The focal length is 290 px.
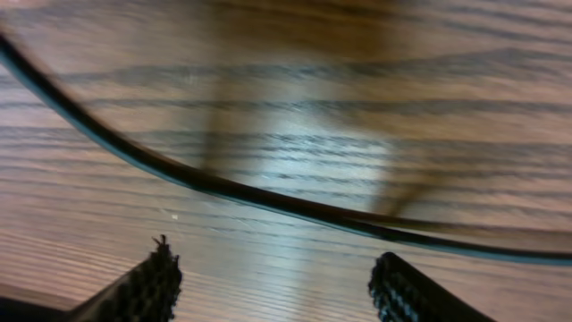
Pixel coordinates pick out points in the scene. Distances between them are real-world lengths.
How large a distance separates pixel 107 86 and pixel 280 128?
0.056 meters

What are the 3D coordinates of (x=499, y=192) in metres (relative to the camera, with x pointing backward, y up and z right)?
(-0.089, -0.010, 0.067)

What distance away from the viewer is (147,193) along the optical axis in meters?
0.116

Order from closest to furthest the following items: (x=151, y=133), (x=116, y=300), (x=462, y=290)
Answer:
(x=116, y=300) → (x=151, y=133) → (x=462, y=290)

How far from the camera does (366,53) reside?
73 millimetres

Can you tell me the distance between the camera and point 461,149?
0.273 ft

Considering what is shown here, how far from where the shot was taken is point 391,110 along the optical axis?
80 mm

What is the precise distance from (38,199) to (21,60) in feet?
0.232

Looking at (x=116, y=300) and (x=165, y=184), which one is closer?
(x=116, y=300)

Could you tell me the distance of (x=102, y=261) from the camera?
15.3 cm

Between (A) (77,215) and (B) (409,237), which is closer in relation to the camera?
(B) (409,237)

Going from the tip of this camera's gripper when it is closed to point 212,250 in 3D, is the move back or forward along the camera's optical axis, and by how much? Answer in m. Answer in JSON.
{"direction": "forward", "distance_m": 0.036}

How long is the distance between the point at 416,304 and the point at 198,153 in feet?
0.255

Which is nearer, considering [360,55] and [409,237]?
[360,55]

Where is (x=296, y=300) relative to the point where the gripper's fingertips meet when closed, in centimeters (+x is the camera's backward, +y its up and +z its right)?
(-4.8, -3.4, 0.7)

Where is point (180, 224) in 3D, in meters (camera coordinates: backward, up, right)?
(-0.124, -0.028, -0.044)

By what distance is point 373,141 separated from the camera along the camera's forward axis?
0.284ft

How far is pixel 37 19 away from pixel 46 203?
0.087 metres

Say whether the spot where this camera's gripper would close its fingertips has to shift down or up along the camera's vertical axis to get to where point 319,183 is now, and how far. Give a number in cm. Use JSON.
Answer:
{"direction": "up", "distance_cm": 2.7}

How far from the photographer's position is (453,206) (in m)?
0.095

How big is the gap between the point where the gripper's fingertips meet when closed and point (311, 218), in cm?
2.1

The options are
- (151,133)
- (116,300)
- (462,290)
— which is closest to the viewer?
(116,300)

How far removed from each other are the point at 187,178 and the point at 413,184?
78 millimetres

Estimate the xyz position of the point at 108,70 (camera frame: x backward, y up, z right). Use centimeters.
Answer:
(-8.7, 2.7, -5.3)

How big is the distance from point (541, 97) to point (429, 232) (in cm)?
5.3

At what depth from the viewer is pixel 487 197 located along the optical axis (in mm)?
91

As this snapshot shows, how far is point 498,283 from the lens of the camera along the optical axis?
11.3 cm
